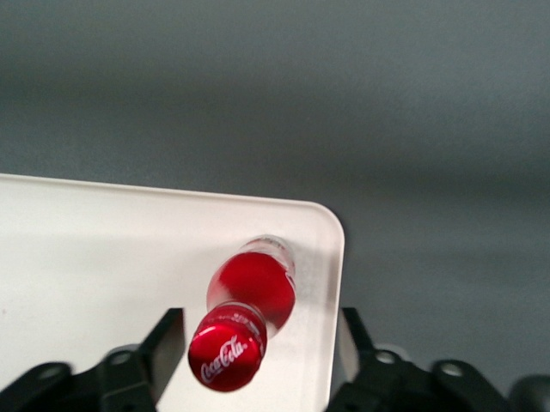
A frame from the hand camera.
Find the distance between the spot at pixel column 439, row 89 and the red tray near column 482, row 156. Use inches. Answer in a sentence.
The camera can't see the red tray from here.
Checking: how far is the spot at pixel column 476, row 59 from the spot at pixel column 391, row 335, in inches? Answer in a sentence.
It comes to 10.5 inches.
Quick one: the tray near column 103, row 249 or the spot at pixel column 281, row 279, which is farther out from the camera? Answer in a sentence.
The more distant is the tray near column 103, row 249.
